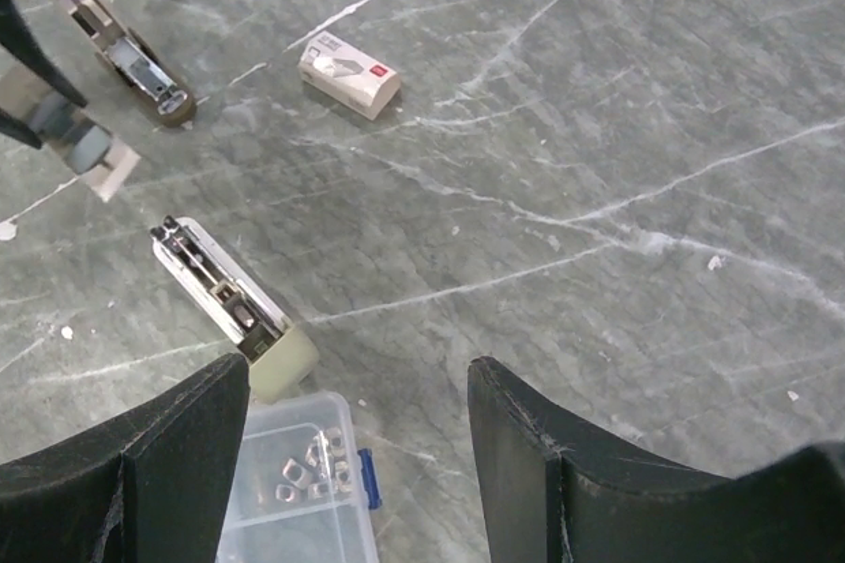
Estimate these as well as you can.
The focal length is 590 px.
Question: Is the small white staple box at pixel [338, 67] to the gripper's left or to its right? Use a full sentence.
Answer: To grasp the small white staple box, the jaws have to slide left.

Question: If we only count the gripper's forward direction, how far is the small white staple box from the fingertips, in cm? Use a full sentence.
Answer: The along-axis distance from the fingertips to the small white staple box works out to 24.0 centimeters.

